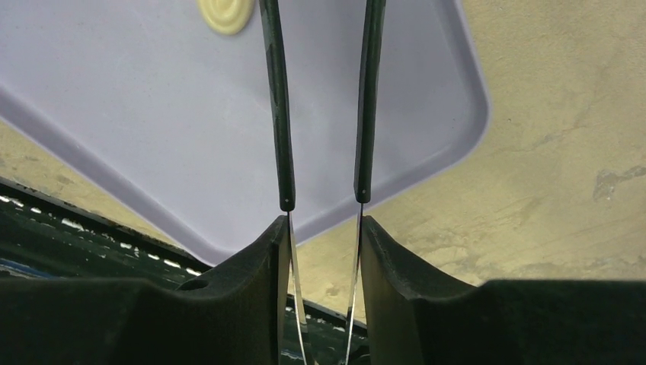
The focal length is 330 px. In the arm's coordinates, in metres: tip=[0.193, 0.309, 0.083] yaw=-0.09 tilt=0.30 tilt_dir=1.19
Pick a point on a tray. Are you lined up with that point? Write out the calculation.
Tray: pixel (135, 90)
Spot straight below the gripper: (316, 148)
Offset right in the picture ≈ -0.095 m
Offset up in the picture ≈ 0.041 m
Picture right, in the arm's axes = (cos(yaw), sin(yaw)) = (cos(-0.09), sin(-0.09)) = (0.996, -0.090)
Picture up, in the arm's axes = (-sin(yaw), cos(yaw)) = (0.090, 0.996)
Move = offset right × picture right + offset up × picture up = -0.095 × (0.996, -0.090) + 0.041 × (0.090, 0.996) = (-0.091, 0.049) m
Target = tip + move = (0.193, 0.309) + (-0.091, 0.049) = (0.102, 0.358) m
Length of the move = √((-0.091)² + 0.049²) = 0.103 m
Lined up (within 0.02 m)? 0.103 ≥ 0.02, so no
